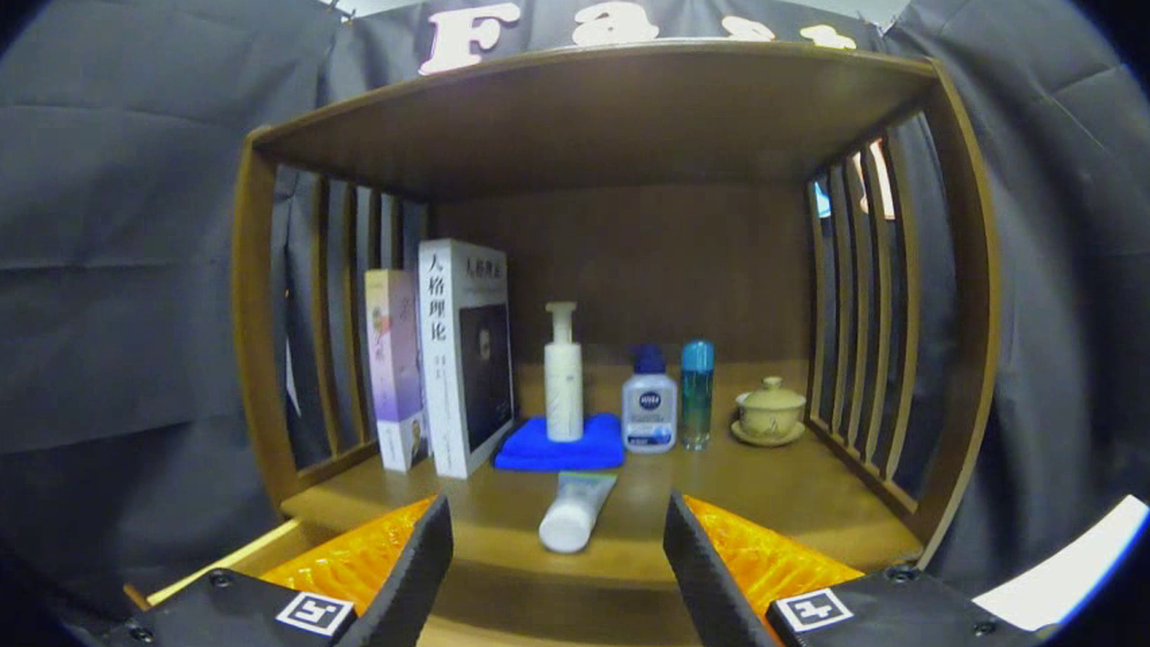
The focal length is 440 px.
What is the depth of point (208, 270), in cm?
69.2
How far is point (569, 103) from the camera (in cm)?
29.7
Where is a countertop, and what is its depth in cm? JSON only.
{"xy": [770, 500], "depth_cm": 33.0}
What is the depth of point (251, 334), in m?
0.307
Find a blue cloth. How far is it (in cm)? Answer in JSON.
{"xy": [534, 448], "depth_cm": 44.2}
